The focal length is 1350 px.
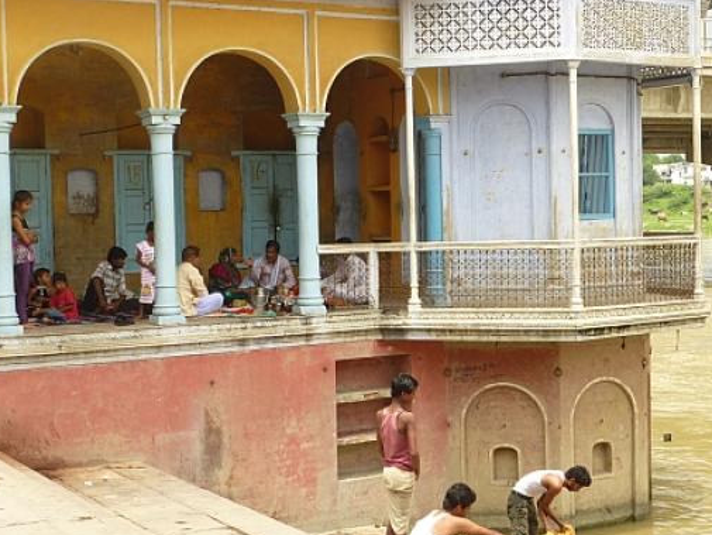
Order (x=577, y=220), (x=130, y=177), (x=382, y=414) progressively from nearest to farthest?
(x=382, y=414) < (x=577, y=220) < (x=130, y=177)

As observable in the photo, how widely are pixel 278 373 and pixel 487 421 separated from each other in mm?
2389

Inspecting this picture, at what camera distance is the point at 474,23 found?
534 inches

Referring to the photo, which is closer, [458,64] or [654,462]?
[458,64]

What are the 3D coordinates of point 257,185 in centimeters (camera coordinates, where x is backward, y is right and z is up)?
(-1616, -117, 97)

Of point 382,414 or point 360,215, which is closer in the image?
point 382,414

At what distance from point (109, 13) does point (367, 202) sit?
455 cm

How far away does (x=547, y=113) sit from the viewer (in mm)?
14253

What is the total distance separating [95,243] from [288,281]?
229cm

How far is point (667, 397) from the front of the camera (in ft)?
73.8

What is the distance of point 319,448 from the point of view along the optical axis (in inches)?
517

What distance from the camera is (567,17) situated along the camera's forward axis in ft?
43.4

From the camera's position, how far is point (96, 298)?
545 inches

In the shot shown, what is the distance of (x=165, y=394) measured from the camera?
1225 centimetres

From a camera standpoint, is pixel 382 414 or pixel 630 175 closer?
pixel 382 414

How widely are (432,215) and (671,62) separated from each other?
2.98 metres

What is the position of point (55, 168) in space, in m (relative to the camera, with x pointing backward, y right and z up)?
(-15.02, -3.29, 1.08)

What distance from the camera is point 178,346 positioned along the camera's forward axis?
12.3 m

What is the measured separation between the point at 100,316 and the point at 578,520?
5.25 meters

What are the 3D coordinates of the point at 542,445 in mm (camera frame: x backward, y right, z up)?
(-13746, 1900, -1815)

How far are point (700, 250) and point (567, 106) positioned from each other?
6.74 ft

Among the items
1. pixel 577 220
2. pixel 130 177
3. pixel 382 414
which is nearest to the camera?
pixel 382 414

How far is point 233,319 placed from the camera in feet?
42.9
